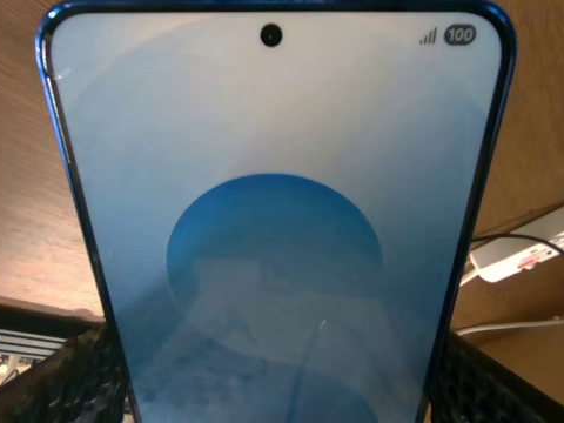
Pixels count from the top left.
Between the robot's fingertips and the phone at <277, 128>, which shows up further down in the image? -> The robot's fingertips are further down in the image.
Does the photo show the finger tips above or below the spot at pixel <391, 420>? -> In the photo, the finger tips are above the spot at pixel <391, 420>.
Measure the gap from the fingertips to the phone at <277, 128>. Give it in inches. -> My estimate: 2.2 inches.
